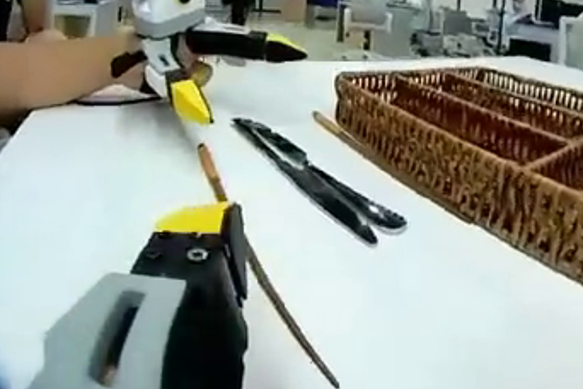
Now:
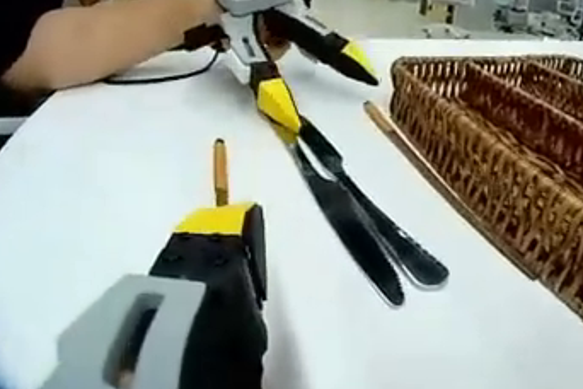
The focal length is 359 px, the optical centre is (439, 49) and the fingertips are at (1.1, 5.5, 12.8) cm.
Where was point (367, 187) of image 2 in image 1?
[330, 172]
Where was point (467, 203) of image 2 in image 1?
[409, 177]
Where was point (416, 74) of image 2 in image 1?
[356, 85]
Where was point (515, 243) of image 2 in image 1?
[451, 198]
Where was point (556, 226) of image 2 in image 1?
[480, 178]
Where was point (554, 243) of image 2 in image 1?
[479, 190]
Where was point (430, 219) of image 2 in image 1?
[384, 188]
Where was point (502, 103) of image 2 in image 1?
[428, 104]
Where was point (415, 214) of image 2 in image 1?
[372, 185]
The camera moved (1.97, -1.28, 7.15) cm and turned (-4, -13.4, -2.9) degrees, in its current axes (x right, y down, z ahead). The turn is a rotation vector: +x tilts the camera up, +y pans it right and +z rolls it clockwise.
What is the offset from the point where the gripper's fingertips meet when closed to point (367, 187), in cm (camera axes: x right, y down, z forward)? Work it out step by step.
Match in image 1: (330, 172)
Lens distortion: significant, but it mostly cancels in the depth
Without the rotation = (330, 172) rotated by (4, 13.4, 2.9) degrees = (413, 137)
Parallax in y = 137 − 187 = -50 px
Pixels from centre = 137 − 49 = 88 px
Depth = (focal length × move down − pixels from centre × move ahead) / parallax = (359 × (-1.28) − 88 × 7.15) / (-50) = (-459.52 − 629.2) / (-50) = -1088.72 / (-50) = 21.8 cm
Right of the camera ≈ -4.7 cm
Down from the camera ≈ 9.0 cm
Offset = (right, down, depth) − fingertips = (-4.7, 9.0, 21.8) − (1.1, 5.5, 12.8) = (-5.8, 3.5, 9.0) cm
If I closed now, would that point be between the fingertips? no
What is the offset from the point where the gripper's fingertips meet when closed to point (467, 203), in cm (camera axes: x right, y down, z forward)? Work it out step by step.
Match in image 1: (409, 177)
Lens distortion: too large to triangulate
Depth by eye ≈ 21.1 cm
Right of the camera ≈ 1.8 cm
Down from the camera ≈ 9.7 cm
Offset = (right, down, depth) − fingertips = (1.8, 9.7, 21.1) − (1.1, 5.5, 12.8) = (0.7, 4.2, 8.3) cm
If I closed now, would that point be between the fingertips? no
